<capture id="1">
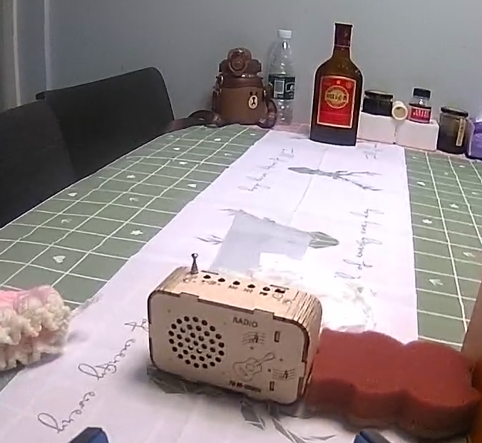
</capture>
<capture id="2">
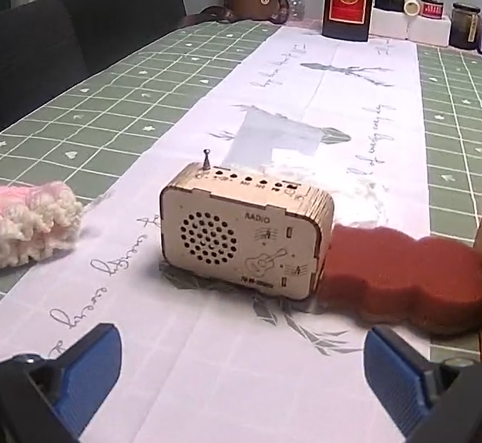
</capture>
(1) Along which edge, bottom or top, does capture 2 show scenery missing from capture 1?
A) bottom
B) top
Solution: A) bottom
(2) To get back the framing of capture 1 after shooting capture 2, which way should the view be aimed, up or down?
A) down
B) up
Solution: B) up
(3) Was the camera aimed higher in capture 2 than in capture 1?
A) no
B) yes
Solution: A) no
